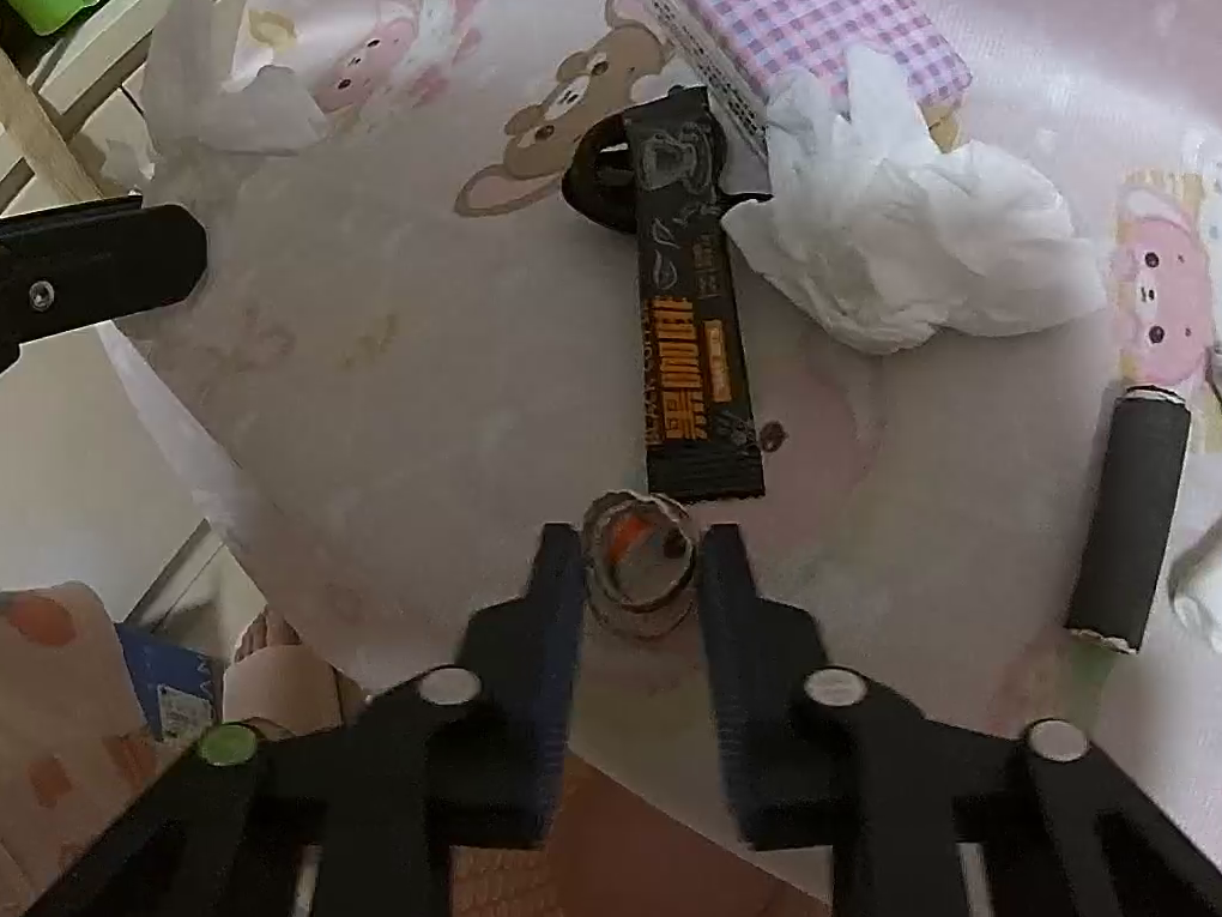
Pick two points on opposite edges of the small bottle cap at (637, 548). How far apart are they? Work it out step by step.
True span ~ 2.7 cm
Edge pixels: (636, 640), (639, 494)
Span in the image = sqrt((639 - 636)**2 + (640 - 494)**2) = 146 px
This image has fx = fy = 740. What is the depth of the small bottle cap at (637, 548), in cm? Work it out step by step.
Depth = focal length * true span / span in the image = 740 * 2.7 / 146 = 13.7 cm
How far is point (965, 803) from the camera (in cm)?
6.3
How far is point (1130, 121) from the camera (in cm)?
16.1
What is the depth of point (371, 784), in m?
0.062
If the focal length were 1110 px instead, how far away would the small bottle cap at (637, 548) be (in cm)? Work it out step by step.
Depth = focal length * true span / span in the image = 1110 * 2.7 / 146 = 20.5 cm
